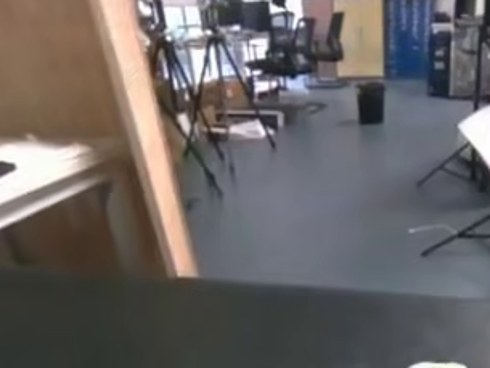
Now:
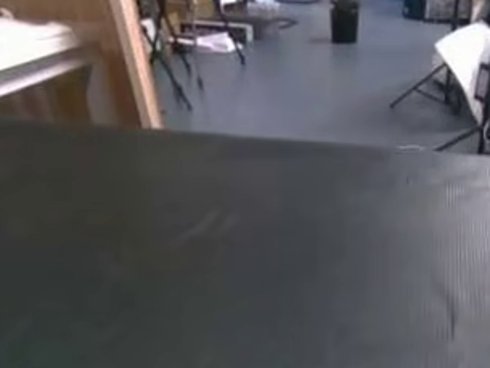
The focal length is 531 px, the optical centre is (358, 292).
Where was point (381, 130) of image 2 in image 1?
[408, 210]
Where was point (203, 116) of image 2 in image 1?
[233, 204]
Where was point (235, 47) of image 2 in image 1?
[266, 133]
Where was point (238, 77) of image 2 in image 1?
[269, 162]
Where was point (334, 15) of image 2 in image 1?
[361, 98]
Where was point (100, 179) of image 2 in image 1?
[69, 350]
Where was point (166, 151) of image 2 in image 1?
[147, 308]
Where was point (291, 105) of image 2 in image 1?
[319, 188]
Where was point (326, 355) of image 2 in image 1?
out of view
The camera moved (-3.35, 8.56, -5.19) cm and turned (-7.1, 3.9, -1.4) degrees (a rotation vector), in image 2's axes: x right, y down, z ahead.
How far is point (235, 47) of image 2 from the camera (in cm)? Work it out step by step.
Same point in image 1: (266, 133)
Lens distortion: small
Without the rotation = (266, 133) rotated by (7.1, -3.9, 1.4) degrees = (228, 52)
Disparity in x = 228 - 235 = -7 px, too small to triangulate
Depth ≈ 434.3 cm
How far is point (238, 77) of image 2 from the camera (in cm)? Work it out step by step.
Same point in image 1: (269, 162)
Lens distortion: small
Without the rotation = (269, 162) rotated by (7.1, -3.9, 1.4) degrees = (231, 85)
Disparity in y = 85 - 77 = 8 px, too small to triangulate
Depth ≈ 376.6 cm
